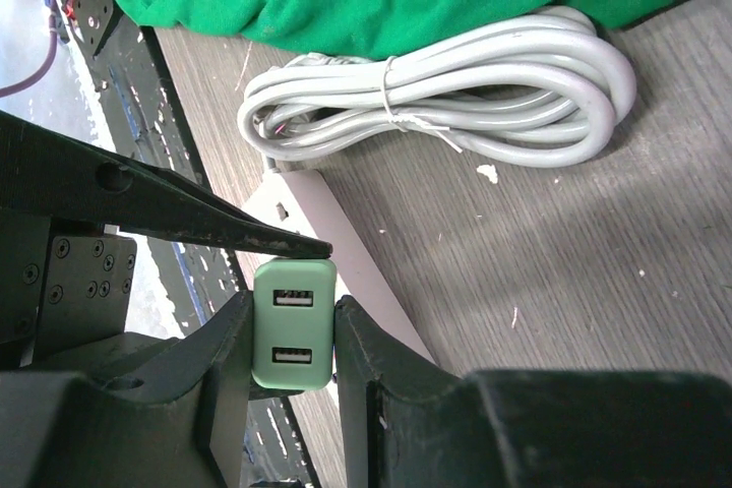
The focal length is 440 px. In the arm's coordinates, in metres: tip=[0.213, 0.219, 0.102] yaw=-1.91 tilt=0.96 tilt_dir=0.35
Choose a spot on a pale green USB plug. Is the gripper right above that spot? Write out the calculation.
Pale green USB plug: at (293, 282)
Where the gripper would land: (422, 258)
Gap right in the picture ≈ 0.009 m (measured in the arm's xy plane; from this camera angle, the point appears left of the landing spot)
Gap up in the picture ≈ 0.011 m (measured in the arm's xy plane; from this camera angle, the point appears below the landing spot)
Picture right, in the arm's axes = (cos(yaw), sin(yaw)) = (cos(-1.91), sin(-1.91)) = (-0.333, -0.943)
Picture up, in the arm's axes = (-sin(yaw), cos(yaw)) = (0.943, -0.333)
Move = gap right × picture right + gap up × picture up = 0.009 × (-0.333, -0.943) + 0.011 × (0.943, -0.333) = (0.007, -0.012) m
New position = tip + move = (0.213, 0.219) + (0.007, -0.012) = (0.220, 0.207) m
Length of the move = √(0.007² + (-0.012)²) = 0.014 m
Lined up (within 0.02 m)? 0.014 < 0.02, so yes
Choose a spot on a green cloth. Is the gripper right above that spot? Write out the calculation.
Green cloth: at (374, 29)
Where the gripper would land: (422, 258)
Gap right in the picture ≈ -0.018 m
Gap up in the picture ≈ 0.105 m
Picture right, in the arm's axes = (cos(yaw), sin(yaw)) = (cos(-1.91), sin(-1.91)) = (-0.333, -0.943)
Picture up, in the arm's axes = (-sin(yaw), cos(yaw)) = (0.943, -0.333)
Move = gap right × picture right + gap up × picture up = -0.018 × (-0.333, -0.943) + 0.105 × (0.943, -0.333) = (0.105, -0.018) m
New position = tip + move = (0.213, 0.219) + (0.105, -0.018) = (0.318, 0.201) m
Length of the move = √(0.105² + (-0.018)²) = 0.107 m
Lined up (within 0.02 m)? 0.107 ≥ 0.02, so no
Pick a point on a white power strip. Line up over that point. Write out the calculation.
White power strip: at (293, 203)
Where the gripper would land: (422, 258)
Gap right in the picture ≈ -0.061 m
Gap up in the picture ≈ 0.025 m
Picture right, in the arm's axes = (cos(yaw), sin(yaw)) = (cos(-1.91), sin(-1.91)) = (-0.333, -0.943)
Picture up, in the arm's axes = (-sin(yaw), cos(yaw)) = (0.943, -0.333)
Move = gap right × picture right + gap up × picture up = -0.061 × (-0.333, -0.943) + 0.025 × (0.943, -0.333) = (0.044, 0.049) m
New position = tip + move = (0.213, 0.219) + (0.044, 0.049) = (0.257, 0.268) m
Length of the move = √(0.044² + 0.049²) = 0.066 m
Lined up before the move (within 0.02 m)? 0.066 ≥ 0.02, so no
